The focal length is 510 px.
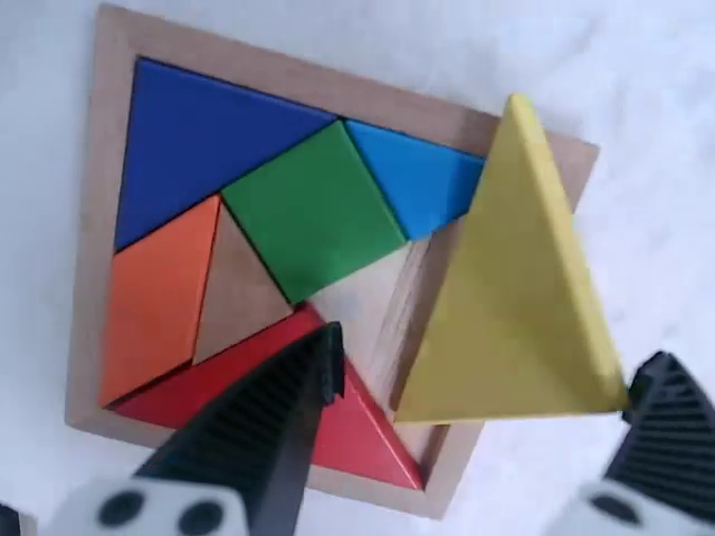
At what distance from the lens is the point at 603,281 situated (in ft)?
0.49

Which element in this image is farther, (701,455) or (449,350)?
(449,350)

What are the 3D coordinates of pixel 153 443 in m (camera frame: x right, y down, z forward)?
(-0.065, 0.061, 0.169)

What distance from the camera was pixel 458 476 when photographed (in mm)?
166

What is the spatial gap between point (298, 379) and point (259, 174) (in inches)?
2.26

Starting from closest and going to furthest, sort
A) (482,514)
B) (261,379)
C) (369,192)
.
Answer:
1. (261,379)
2. (369,192)
3. (482,514)

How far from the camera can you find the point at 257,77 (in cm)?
13.1

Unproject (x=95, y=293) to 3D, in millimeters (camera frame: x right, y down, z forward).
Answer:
(-76, 10, 151)

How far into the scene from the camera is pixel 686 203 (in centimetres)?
14.6

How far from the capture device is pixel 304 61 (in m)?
0.13

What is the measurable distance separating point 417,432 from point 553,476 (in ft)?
0.16

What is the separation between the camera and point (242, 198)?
0.454 ft

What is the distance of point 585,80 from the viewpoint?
138 millimetres

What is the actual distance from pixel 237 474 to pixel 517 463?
11.7 centimetres

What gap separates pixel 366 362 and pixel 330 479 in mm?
42

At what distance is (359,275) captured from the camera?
15.1 centimetres

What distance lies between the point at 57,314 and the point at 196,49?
3.64 inches

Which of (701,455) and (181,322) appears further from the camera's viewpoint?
(181,322)

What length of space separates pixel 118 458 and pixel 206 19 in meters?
0.14

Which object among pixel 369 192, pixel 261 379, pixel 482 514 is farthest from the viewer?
pixel 482 514

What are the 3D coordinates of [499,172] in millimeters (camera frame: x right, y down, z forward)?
(37, -22, 126)

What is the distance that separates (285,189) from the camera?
0.449ft

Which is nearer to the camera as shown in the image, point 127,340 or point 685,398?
point 685,398
